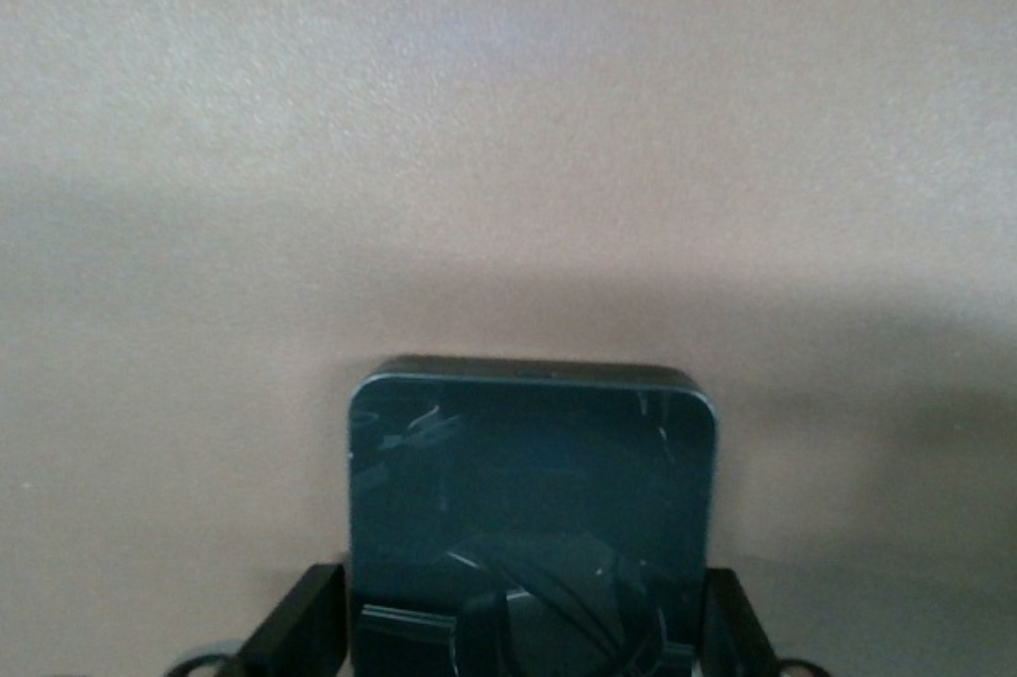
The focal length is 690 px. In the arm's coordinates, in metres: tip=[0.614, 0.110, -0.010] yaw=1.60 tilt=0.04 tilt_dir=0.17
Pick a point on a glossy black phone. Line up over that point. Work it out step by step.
Glossy black phone: at (530, 555)
Spot straight below the gripper: (528, 592)
Gap right in the image ~ 0.002 m
Gap up in the image ~ 0.021 m
Image right, in the arm's axes = (cos(yaw), sin(yaw)) = (cos(1.60), sin(1.60)) = (-0.029, 1.000)
Image up, in the arm's axes = (-sin(yaw), cos(yaw)) = (-1.000, -0.029)
Move = gap right * image right + gap up * image up = 0.002 * (-0.029, 1.000) + 0.021 * (-1.000, -0.029) = (-0.021, 0.001) m
Target = tip + move = (0.614, 0.110) + (-0.021, 0.001) = (0.593, 0.111) m
Length of the move = sqrt((-0.021)**2 + 0.001**2) = 0.021 m
Lined up before the move (within 0.02 m)? 0.021 >= 0.02, so no
